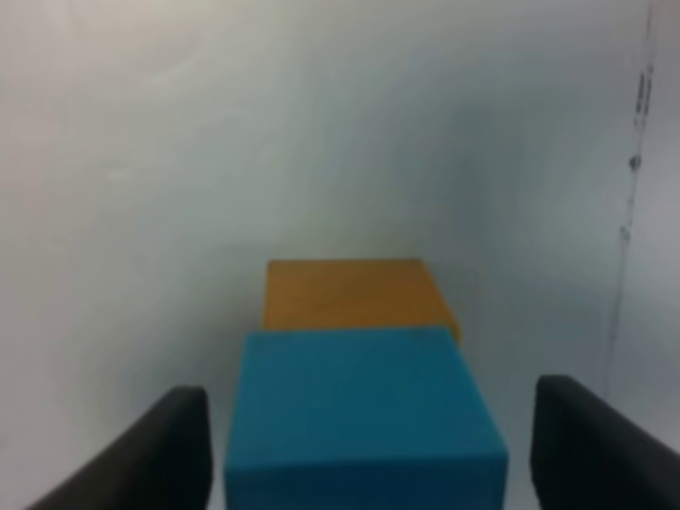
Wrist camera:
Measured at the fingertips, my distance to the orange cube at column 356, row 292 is 43 millimetres.
